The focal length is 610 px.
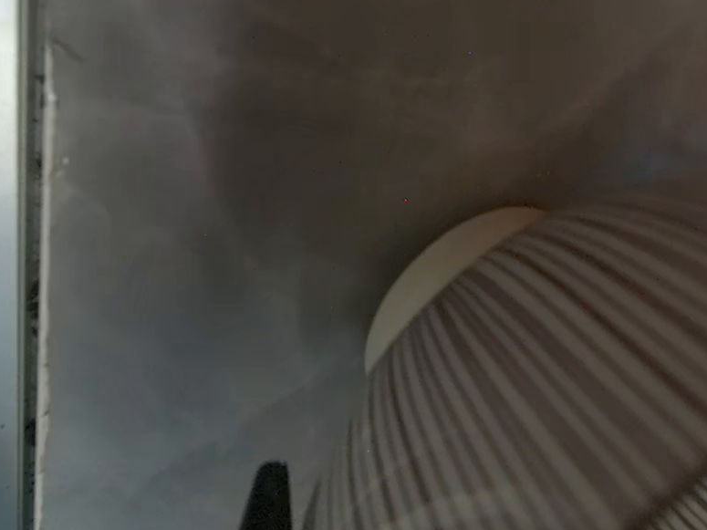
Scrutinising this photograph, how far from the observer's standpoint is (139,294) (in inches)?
4.04

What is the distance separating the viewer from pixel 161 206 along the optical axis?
9.3cm

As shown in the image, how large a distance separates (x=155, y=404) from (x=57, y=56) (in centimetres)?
6.6

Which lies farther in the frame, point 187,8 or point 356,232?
point 356,232

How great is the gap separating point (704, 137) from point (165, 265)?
0.102 metres

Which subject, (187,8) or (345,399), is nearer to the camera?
(187,8)

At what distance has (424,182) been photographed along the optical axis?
0.105 metres

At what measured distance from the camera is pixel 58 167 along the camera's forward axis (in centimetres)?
8.4

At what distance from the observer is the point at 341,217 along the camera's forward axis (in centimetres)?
10.4

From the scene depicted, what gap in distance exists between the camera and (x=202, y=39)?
0.256 feet

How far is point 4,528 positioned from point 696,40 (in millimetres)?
166

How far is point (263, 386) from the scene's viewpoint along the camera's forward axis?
126 millimetres

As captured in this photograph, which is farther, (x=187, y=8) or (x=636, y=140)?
(x=636, y=140)

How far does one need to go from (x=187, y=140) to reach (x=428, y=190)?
0.042 meters

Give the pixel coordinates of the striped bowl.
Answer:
(669, 419)

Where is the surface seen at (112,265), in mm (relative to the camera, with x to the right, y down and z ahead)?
(-38, -1, 97)

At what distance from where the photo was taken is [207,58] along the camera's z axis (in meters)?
0.080

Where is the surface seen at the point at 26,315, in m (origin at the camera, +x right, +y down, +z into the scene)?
(-0.055, 0.007, 0.106)
